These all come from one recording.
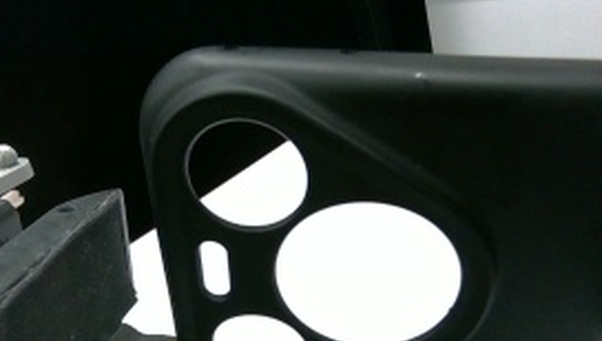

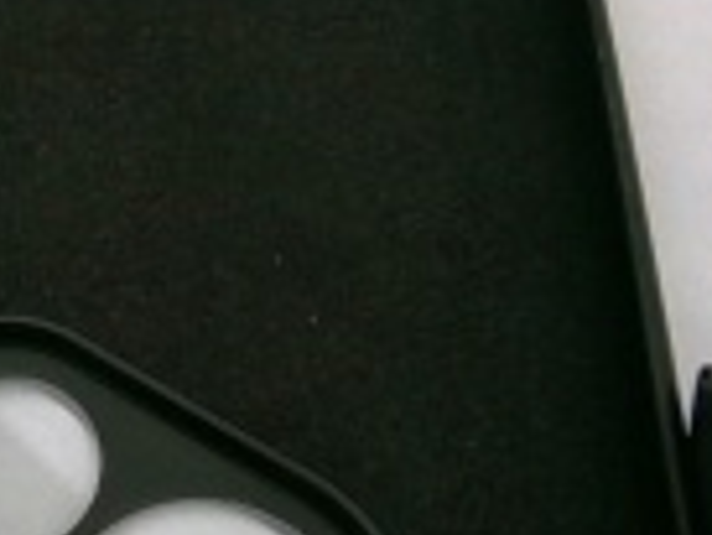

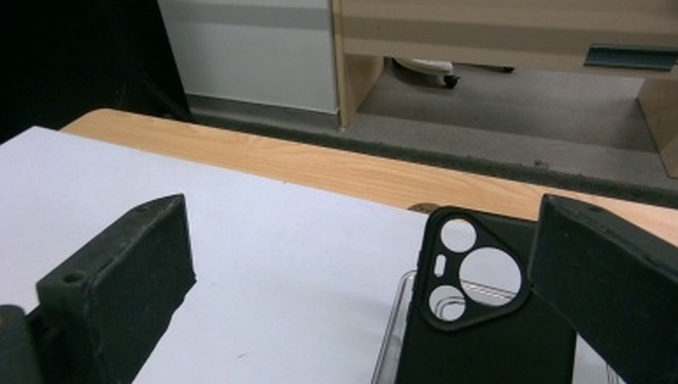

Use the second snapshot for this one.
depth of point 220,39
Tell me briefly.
Approximately 10.7 cm.

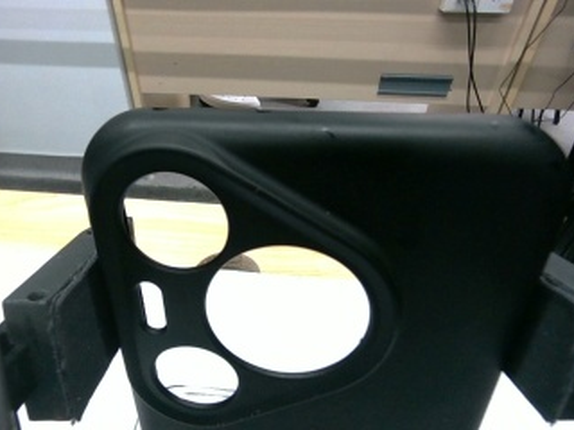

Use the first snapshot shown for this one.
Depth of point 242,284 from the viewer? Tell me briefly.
About 7.8 cm from the camera.

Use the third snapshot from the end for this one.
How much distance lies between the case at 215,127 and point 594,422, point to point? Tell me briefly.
Somewhere around 4.1 cm.

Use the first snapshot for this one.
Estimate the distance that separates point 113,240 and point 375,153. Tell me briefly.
About 5.2 cm apart.

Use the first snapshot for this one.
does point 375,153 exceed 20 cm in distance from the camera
no

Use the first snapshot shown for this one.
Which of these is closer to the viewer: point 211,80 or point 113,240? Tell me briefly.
Point 211,80 is in front.

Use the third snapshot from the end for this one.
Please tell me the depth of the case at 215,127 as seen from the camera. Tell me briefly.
It's about 10.2 cm away.

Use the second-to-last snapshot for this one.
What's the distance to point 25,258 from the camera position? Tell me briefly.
Somewhere near 33.4 cm.

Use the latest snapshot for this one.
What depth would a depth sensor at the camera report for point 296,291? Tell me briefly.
The camera is 25.0 cm from point 296,291.

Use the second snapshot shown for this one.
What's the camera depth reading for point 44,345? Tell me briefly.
Somewhere near 9.1 cm.

